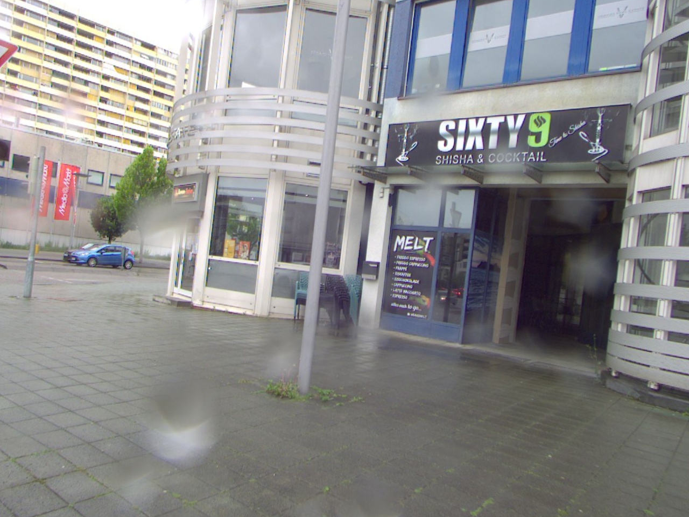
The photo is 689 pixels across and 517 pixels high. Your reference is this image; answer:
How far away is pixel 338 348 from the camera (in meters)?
8.78

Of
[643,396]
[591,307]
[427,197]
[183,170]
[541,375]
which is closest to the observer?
[643,396]

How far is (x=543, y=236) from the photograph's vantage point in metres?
19.0

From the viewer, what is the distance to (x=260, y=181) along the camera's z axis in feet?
41.1

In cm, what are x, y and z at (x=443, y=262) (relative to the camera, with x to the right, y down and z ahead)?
(202, 7, 1119)

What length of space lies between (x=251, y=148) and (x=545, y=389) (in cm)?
788

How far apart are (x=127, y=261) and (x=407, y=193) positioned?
86.0 feet

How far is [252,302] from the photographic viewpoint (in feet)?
40.9

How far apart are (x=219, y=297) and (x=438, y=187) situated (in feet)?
18.6

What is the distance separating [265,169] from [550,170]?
20.1ft

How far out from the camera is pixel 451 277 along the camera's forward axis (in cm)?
1097

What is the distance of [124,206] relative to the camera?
4179cm

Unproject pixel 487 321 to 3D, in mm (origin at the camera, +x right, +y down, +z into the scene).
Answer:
(3104, 1318, 11878)

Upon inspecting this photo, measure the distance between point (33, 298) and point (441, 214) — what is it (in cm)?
923

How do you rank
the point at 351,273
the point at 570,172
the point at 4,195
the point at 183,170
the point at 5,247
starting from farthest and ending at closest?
the point at 4,195 > the point at 5,247 > the point at 183,170 > the point at 351,273 > the point at 570,172

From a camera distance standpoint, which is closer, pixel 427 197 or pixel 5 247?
pixel 427 197

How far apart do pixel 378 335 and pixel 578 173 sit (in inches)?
187

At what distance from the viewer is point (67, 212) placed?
46.5 metres

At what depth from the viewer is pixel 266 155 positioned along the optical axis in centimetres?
1223

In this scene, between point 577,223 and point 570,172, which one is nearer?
point 570,172

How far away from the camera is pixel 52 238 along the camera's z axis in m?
52.3

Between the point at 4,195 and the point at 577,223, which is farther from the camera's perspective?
the point at 4,195

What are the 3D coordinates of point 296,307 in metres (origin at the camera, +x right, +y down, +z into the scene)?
(-1.09, 1.06, 11.80)
